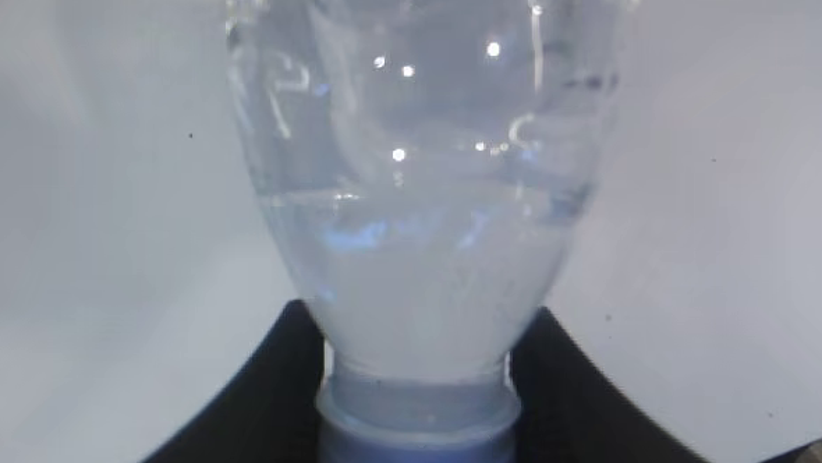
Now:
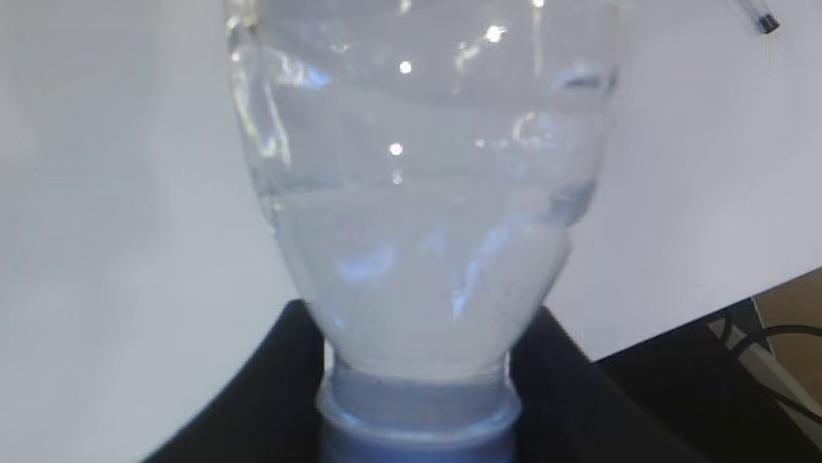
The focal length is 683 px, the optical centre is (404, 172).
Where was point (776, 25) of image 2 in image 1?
out of view
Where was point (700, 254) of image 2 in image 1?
[780, 376]
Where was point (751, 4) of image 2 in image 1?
out of view
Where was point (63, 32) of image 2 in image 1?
out of view
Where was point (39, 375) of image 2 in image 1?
out of view
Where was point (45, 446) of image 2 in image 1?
out of view
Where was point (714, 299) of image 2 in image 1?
[793, 439]
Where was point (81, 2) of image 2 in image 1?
out of view
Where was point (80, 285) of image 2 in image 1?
out of view
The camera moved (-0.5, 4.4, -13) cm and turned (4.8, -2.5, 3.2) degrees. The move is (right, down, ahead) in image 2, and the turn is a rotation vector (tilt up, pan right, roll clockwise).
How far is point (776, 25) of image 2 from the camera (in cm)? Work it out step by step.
In image 1: out of view, so can't triangulate
Depth ≈ 38.2 cm
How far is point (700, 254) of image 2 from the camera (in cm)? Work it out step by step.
In image 1: (780, 376)
Lens distortion: small
Without the rotation = (780, 376) rotated by (-4.8, 2.5, -3.2) degrees = (845, 423)
Disparity in y = 423 − 254 = 169 px
Pixels from centre = 423 − 172 = 251 px
Depth = (focal length × move down − pixels from centre × move ahead) / disparity = (683 × 4.4 − 251 × (-13)) / 169 = (3005.2 − (-3263)) / 169 = 6268.2 / 169 = 37.1 cm
